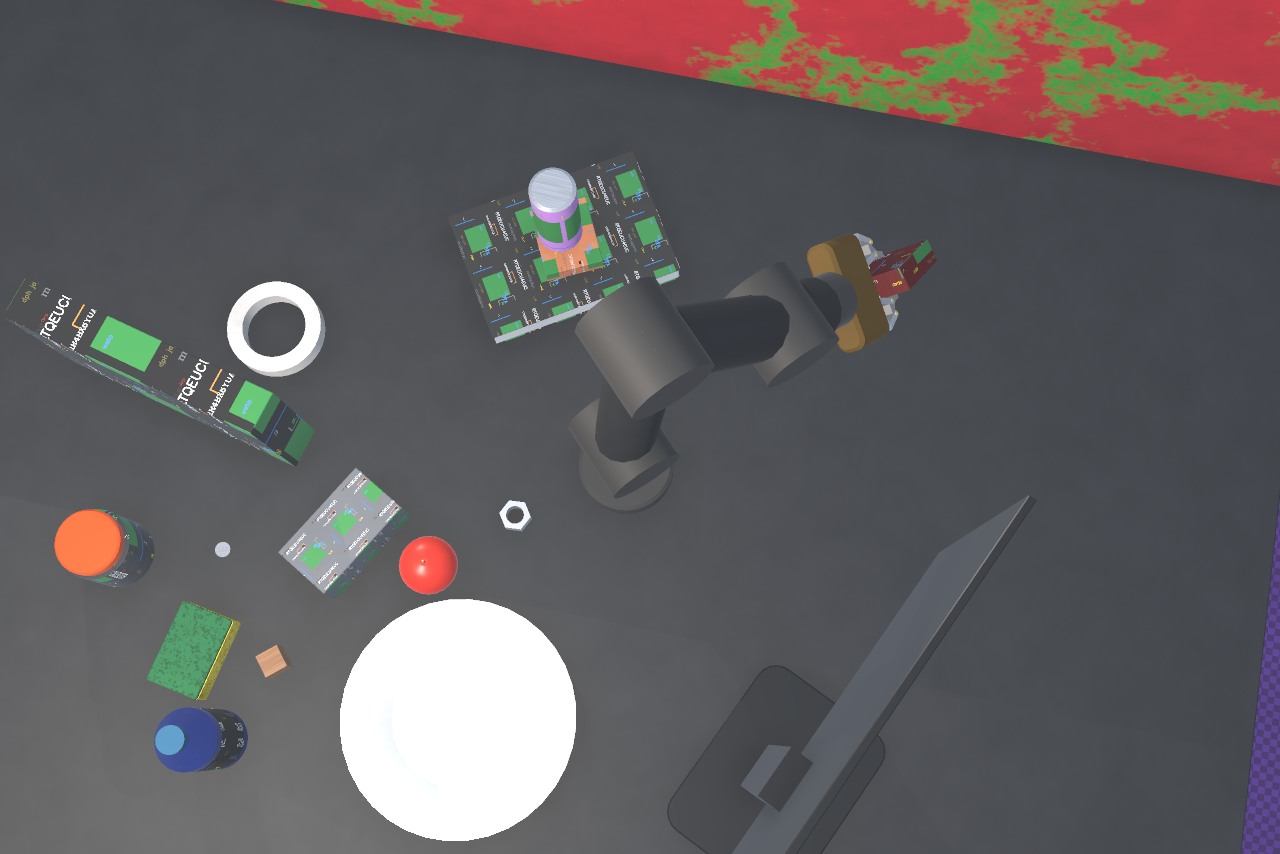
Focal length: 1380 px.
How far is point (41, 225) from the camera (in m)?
1.72
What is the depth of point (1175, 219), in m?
1.70
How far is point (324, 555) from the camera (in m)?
1.56
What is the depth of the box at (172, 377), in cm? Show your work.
Physical span ≈ 35.1 cm
Edges: (11, 301), (308, 441)
Apparent span = √((308 - 11)² + (441 - 301)²) = 328 px
Distance = focal length × physical span / apparent span = 1380 × 35.1 / 328 = 147.7 cm
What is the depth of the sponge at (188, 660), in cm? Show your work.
Physical span ≈ 9.6 cm
Edges: (175, 691), (211, 611)
Apparent span = √((211 - 175)² + (691 - 611)²) = 88 px
Distance = focal length × physical span / apparent span = 1380 × 9.6 / 88 = 150.5 cm
